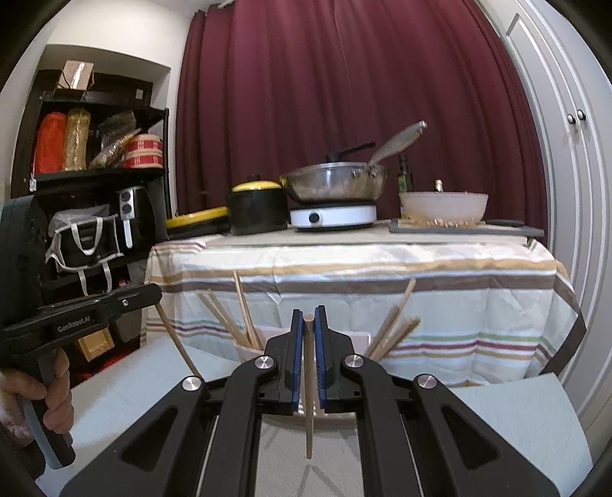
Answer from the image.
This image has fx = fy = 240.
the holder seen at x=249, y=352 distance to camera: 29.2 centimeters
the point at x=373, y=168 distance to camera: 51.3 centimeters
the point at x=178, y=206 distance to camera: 111.7 centimeters
the point at x=454, y=136 distance to camera: 70.9 centimeters
the point at x=299, y=162 distance to camera: 98.7 centimeters
the point at x=363, y=374 distance to camera: 7.1 centimeters
depth reading for the point at x=437, y=161: 77.3 centimeters
